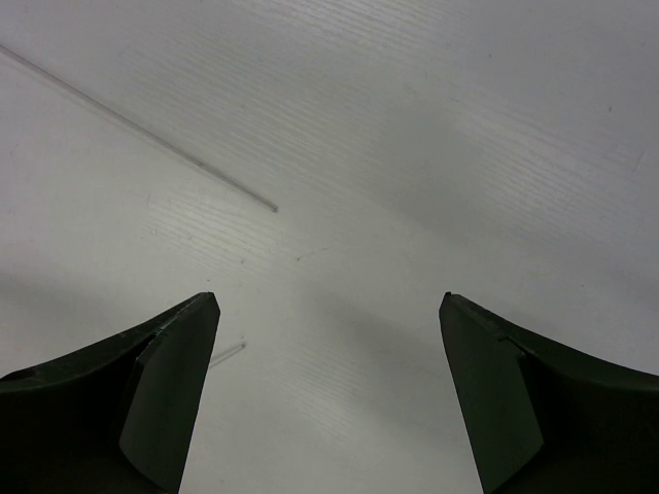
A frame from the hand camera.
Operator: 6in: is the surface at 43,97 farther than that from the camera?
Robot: yes
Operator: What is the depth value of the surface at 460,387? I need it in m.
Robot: 0.125m.
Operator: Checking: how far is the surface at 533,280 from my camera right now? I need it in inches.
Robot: 8.3in.
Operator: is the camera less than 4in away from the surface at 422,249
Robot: no
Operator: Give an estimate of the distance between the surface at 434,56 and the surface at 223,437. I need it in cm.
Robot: Looks like 28.3cm.
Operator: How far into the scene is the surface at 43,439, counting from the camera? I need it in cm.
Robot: I'd say 6.1cm.
